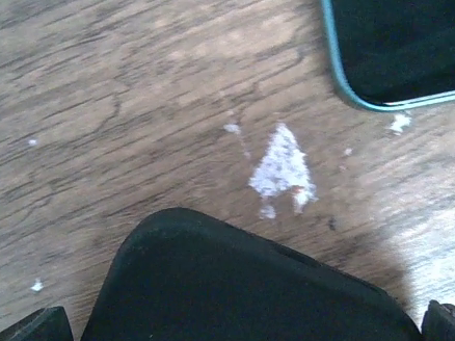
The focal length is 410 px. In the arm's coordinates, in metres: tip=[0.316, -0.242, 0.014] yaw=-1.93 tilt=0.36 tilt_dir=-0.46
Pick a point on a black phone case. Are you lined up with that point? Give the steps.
Black phone case: pixel (240, 335)
Where the gripper would land: (246, 330)
Gap right in the image ~ -0.001 m
Gap up in the image ~ 0.003 m
Image right, in the arm's axes = (cos(yaw), sin(yaw)) = (cos(-1.93), sin(-1.93)) = (-0.352, -0.936)
Image up, in the arm's axes = (-sin(yaw), cos(yaw)) = (0.936, -0.352)
Move = gap right * image right + gap up * image up = -0.001 * (-0.352, -0.936) + 0.003 * (0.936, -0.352) = (0.003, 0.000) m
Target = tip + move = (0.316, -0.242) + (0.003, 0.000) = (0.319, -0.242) m
Distance to move = sqrt(0.003**2 + 0.000**2) = 0.003 m
Lined up (within 0.02 m)? 0.003 < 0.02, so yes
